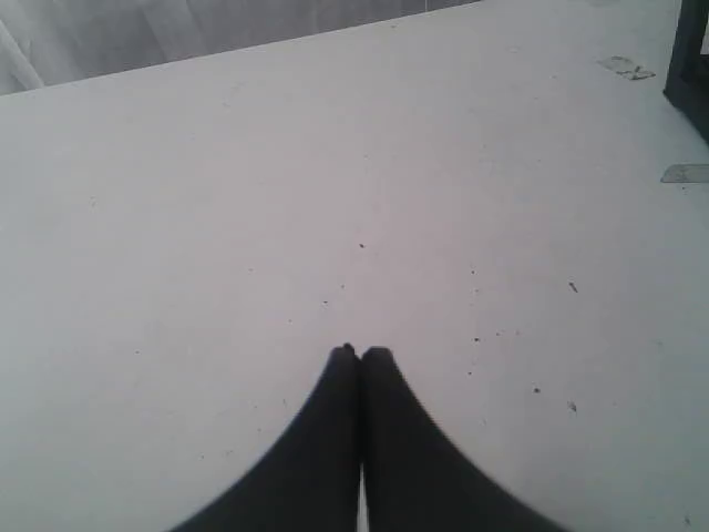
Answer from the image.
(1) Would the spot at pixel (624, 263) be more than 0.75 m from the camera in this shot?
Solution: no
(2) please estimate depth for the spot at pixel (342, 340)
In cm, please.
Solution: approx. 29.7 cm
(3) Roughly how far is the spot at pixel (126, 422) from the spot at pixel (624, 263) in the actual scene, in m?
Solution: approx. 0.279 m
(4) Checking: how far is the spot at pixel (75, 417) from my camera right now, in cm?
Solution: approx. 29.3 cm
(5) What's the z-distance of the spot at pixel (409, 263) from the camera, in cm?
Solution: approx. 33.6 cm
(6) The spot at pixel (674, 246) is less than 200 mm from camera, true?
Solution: no
